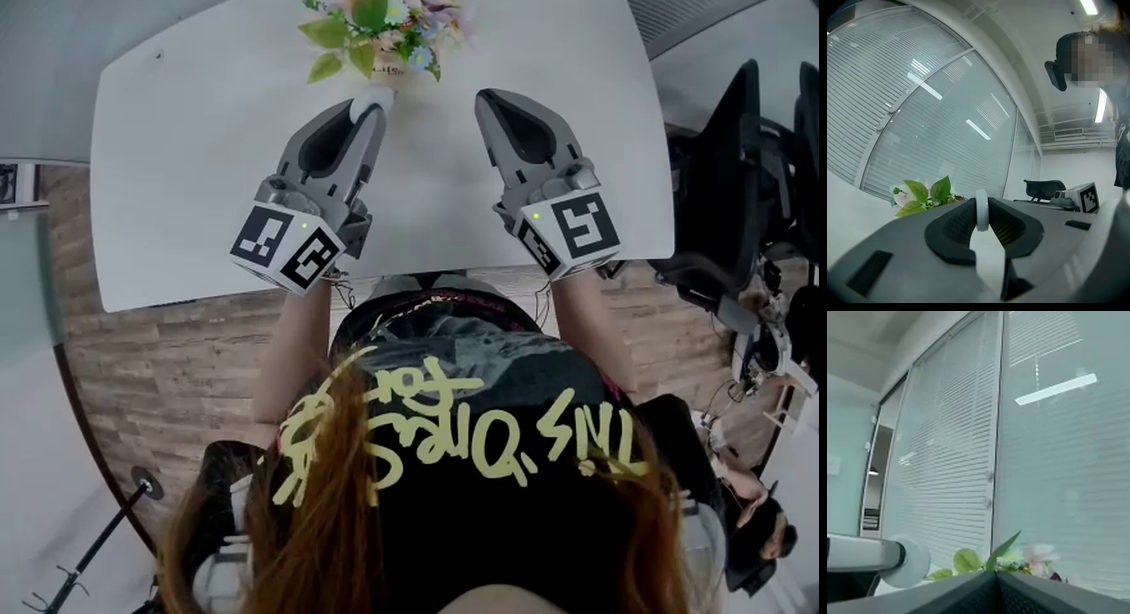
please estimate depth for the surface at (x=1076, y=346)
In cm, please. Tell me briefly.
Close to 57.0 centimetres.
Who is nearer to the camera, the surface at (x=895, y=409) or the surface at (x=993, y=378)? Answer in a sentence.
The surface at (x=993, y=378) is closest.
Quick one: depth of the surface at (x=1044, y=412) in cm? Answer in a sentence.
That's 59.9 centimetres.
